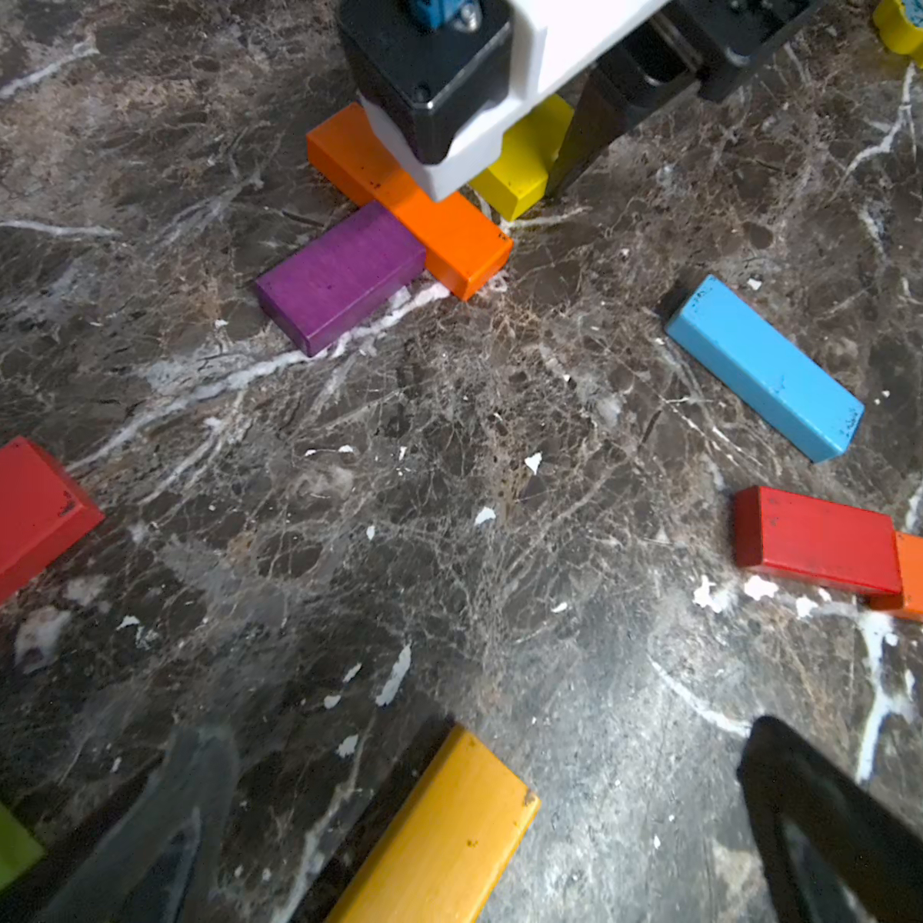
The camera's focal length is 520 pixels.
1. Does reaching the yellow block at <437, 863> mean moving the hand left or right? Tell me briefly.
Looks like left.
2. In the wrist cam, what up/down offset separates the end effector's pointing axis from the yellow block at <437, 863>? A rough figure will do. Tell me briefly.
Should be 7cm down.
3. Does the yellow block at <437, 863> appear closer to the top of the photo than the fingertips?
No.
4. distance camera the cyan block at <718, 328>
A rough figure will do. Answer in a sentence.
I'd say 22cm.
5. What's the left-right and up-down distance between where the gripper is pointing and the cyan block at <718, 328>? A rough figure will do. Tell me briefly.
Approximately 10cm right and 3cm up.
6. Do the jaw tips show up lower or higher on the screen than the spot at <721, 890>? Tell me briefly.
The jaw tips are higher in the image.
